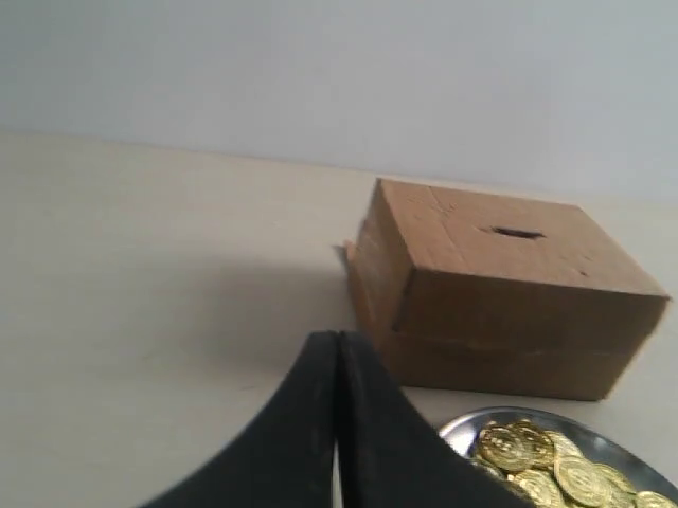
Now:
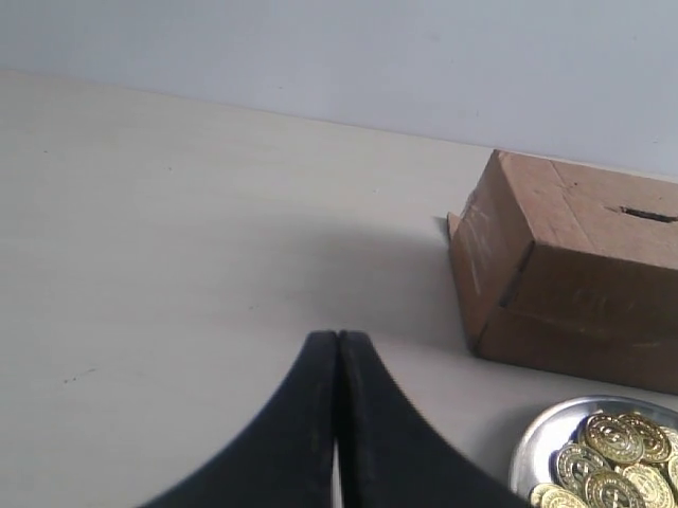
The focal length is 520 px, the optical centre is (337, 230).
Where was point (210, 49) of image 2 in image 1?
[89, 90]
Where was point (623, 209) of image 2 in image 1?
[494, 228]
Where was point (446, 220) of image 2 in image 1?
[344, 248]
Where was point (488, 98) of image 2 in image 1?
[377, 128]
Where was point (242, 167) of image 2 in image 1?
[130, 211]
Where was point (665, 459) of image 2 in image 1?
[551, 462]
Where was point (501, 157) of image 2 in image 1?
[384, 185]
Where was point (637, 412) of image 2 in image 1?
[524, 419]
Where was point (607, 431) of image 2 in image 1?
[499, 441]
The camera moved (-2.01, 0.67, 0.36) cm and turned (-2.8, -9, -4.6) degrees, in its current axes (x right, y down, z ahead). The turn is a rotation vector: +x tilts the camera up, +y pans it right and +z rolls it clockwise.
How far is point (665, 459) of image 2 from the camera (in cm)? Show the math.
Match in image 1: (551, 462)
Lens distortion: small
With the camera's turn undone = (551, 462) rotated by (2.8, 9, 4.6) degrees = (628, 469)
Parallax in x = 628 - 665 = -37 px
Pixels from centre = 628 - 337 = 291 px
Depth = (focal length * move right - pixels from centre * move ahead) / parallax = (520 * (-2.01) - 291 * 0.36) / (-37) = (-1045.2 - 104.76) / (-37) = -1149.96 / (-37) = 31.1 cm
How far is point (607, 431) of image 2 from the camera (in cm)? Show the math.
Match in image 1: (499, 441)
Lens distortion: small
With the camera's turn undone = (499, 441) rotated by (2.8, 9, 4.6) degrees = (572, 440)
Parallax in x = 572 - 607 = -35 px
Pixels from centre = 572 - 337 = 235 px
Depth = (focal length * move right - pixels from centre * move ahead) / parallax = (520 * (-2.01) - 235 * 0.36) / (-35) = (-1045.2 - 84.6) / (-35) = -1129.8 / (-35) = 32.3 cm
